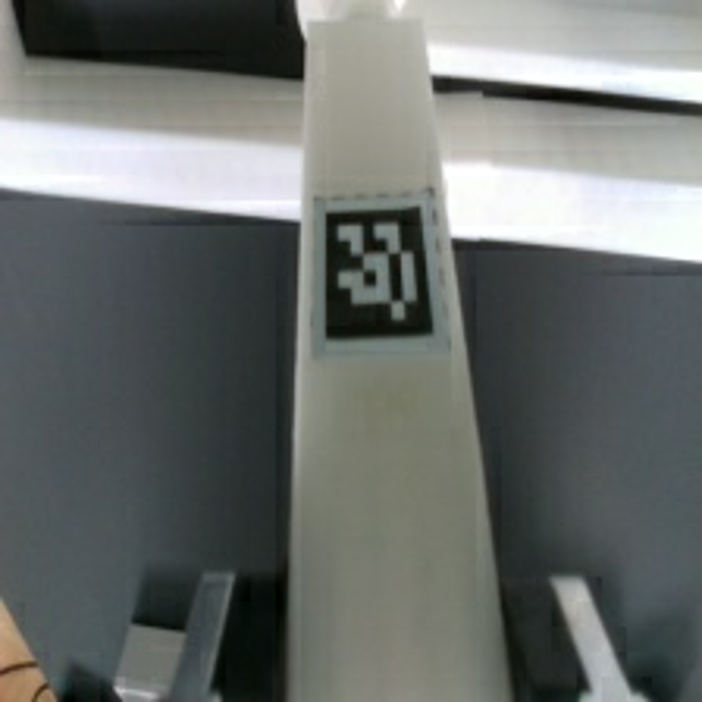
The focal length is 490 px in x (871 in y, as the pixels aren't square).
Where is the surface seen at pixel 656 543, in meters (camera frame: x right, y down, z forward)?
(0.204, 0.076, 0.337)

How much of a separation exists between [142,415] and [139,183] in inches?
5.43

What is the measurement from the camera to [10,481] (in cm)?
36.2

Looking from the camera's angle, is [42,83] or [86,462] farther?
[86,462]

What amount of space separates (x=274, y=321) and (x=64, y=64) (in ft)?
0.39

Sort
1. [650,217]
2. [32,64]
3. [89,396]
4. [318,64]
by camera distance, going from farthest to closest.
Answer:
[89,396] → [32,64] → [650,217] → [318,64]

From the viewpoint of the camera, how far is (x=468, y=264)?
0.25 metres

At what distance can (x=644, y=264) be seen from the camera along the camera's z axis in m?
0.24

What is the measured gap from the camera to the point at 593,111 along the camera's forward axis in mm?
207

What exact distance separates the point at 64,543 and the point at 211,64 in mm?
288

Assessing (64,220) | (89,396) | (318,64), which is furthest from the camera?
(89,396)

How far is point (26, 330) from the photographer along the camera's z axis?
0.30 m

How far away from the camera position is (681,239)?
0.20 m

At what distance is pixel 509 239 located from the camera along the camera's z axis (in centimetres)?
20.5

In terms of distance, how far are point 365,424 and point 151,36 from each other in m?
0.18

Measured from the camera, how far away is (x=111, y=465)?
13.61 inches

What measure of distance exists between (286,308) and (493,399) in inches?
4.88

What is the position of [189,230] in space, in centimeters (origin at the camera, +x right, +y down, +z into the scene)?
(-8.6, -3.4, 25.7)

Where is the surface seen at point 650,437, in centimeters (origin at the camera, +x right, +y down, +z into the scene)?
(17.4, 3.1, 29.4)

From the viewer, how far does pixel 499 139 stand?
0.20m

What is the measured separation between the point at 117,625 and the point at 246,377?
0.24 metres

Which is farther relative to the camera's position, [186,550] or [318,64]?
[186,550]

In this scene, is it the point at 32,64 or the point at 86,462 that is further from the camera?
the point at 86,462
